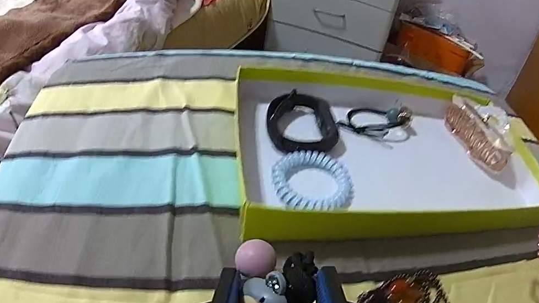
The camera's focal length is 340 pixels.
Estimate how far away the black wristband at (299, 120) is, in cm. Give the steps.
Actual size: about 5.3 cm
Edges: (266, 121), (334, 120)
Size in pixels = sqrt((334 - 266)^2 + (121 - 120)^2) = 68 px
Distance = focal length * actual size / size in pixels = 340 * 5.3 / 68 = 26.5 cm
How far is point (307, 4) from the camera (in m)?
0.92
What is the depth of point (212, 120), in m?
0.27
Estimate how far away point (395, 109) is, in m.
0.29
